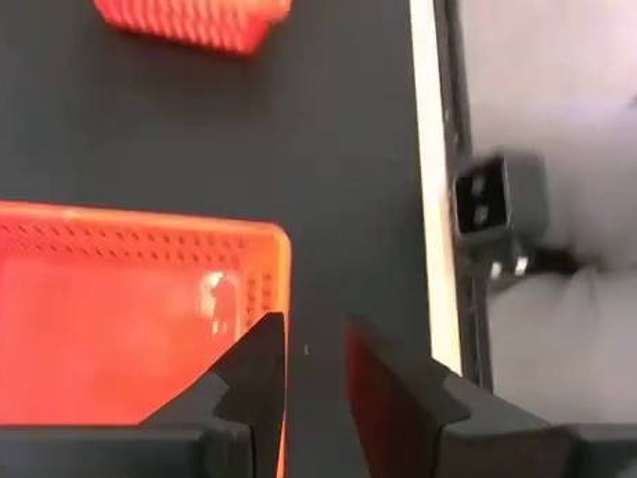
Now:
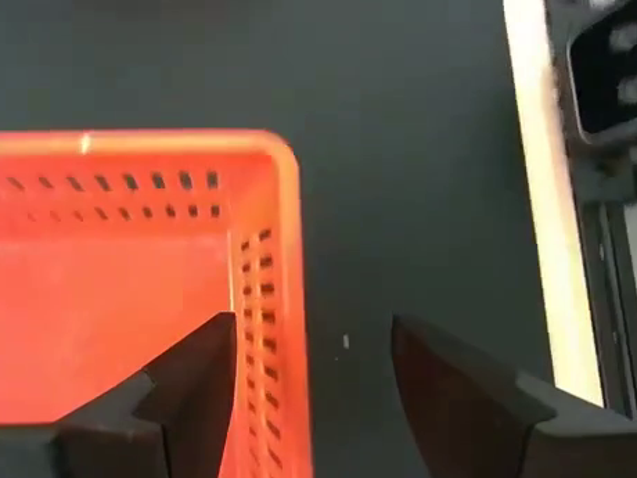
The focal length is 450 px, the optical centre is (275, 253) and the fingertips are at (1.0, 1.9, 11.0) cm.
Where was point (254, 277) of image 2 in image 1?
[256, 301]
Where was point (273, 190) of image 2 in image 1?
[275, 254]
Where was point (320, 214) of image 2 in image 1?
[297, 266]
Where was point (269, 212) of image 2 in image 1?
[271, 266]
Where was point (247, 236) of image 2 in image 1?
[253, 276]
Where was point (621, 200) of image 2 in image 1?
[482, 276]
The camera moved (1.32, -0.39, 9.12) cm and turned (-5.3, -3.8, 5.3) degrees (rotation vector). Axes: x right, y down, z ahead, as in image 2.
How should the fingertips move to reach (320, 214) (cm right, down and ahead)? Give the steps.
Match in image 1: (297, 266)
Lens distortion: small
Corrected for the turn = (297, 266) rotated by (5.3, 3.8, -5.3) degrees = (326, 221)
Disparity in y = 221 − 214 = 7 px, too small to triangulate
Depth ≈ 14.5 cm
Right of the camera = (x − centre x) × depth / focal length = (320 − 275) × 14.5 / 450 = 1.4 cm
Down from the camera = (y − centre y) × depth / focal length = (214 − 253) × 14.5 / 450 = -1.3 cm
From the fingertips = (right, down, depth) − fingertips = (1.4, -1.3, 14.5) − (1.0, 1.9, 11.0) = (0.4, -3.2, 3.5) cm
Would closing now pinch that exact spot? no
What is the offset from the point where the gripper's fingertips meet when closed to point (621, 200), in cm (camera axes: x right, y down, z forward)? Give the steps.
Match in image 1: (482, 276)
Lens distortion: small
Corrected for the turn = (482, 276) rotated by (5.3, 3.8, -5.3) degrees = (519, 213)
Disparity in x = 519 − 621 = -102 px
Pixels from centre = 519 − 275 = 244 px
Depth = (focal length × move right − pixels from centre × move ahead) / disparity = (450 × 1.32 − 244 × 9.12) / (-102) = (594 − 2225.28) / (-102) = -1631.28 / (-102) = 16.0 cm
Right of the camera ≈ 12.5 cm
Down from the camera ≈ -1.9 cm
From the fingertips = (right, down, depth) − fingertips = (12.5, -1.9, 16.0) − (1.0, 1.9, 11.0) = (11.5, -3.8, 5.0) cm
Would closing now pinch that exact spot? no
